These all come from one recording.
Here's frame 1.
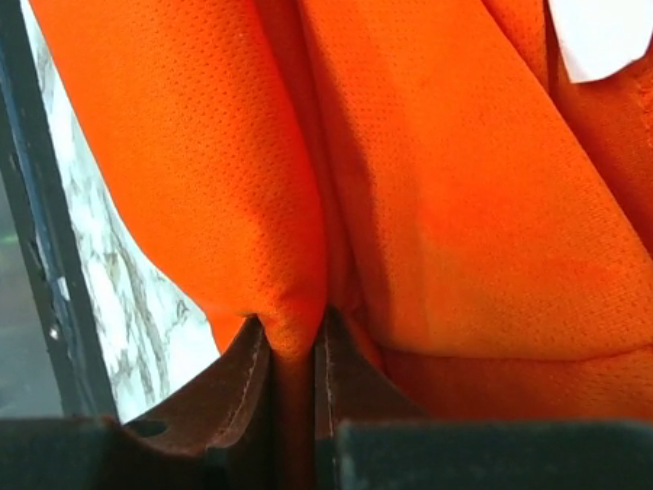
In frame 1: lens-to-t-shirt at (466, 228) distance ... 0.118 metres
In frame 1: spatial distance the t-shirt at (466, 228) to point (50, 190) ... 0.308 metres
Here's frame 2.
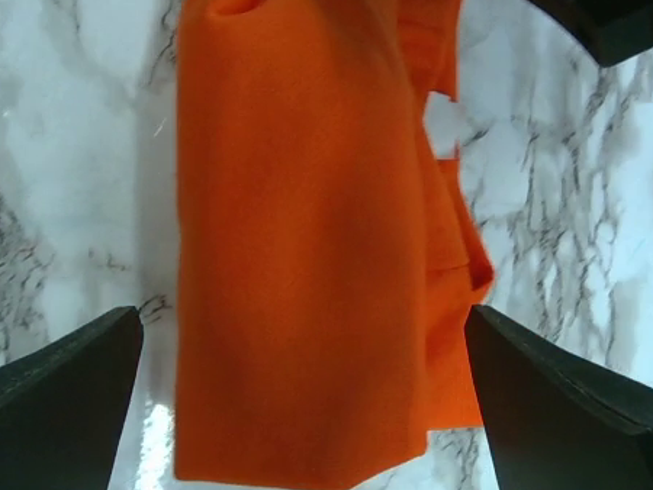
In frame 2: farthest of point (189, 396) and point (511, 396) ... Point (189, 396)
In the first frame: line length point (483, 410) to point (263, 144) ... 0.076 metres
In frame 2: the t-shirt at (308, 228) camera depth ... 0.161 metres
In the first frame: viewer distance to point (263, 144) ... 0.117 metres
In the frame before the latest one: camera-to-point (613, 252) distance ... 0.098 metres
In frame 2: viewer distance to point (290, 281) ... 0.160 metres
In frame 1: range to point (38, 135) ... 0.340 metres
